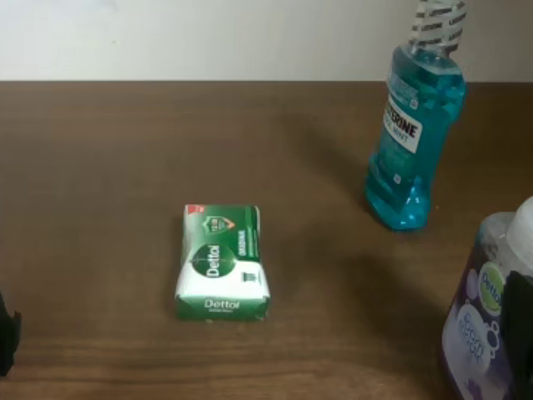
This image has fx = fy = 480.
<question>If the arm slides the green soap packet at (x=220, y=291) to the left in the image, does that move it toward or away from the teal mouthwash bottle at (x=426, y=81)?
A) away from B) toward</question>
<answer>A) away from</answer>
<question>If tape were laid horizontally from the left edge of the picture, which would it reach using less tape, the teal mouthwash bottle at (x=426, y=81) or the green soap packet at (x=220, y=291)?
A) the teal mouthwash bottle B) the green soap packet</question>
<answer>B) the green soap packet</answer>
